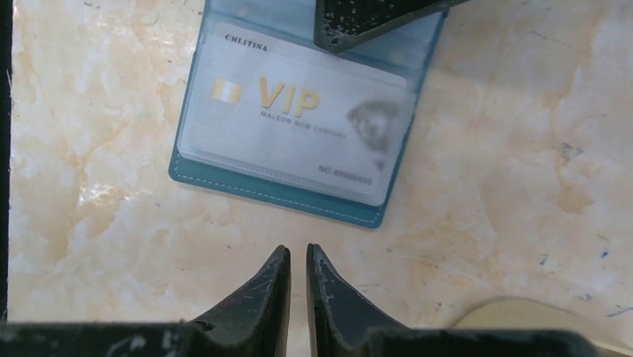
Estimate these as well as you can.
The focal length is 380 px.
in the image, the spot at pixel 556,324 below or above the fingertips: Below.
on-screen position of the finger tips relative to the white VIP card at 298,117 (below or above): Below.
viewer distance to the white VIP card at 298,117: 0.165m.
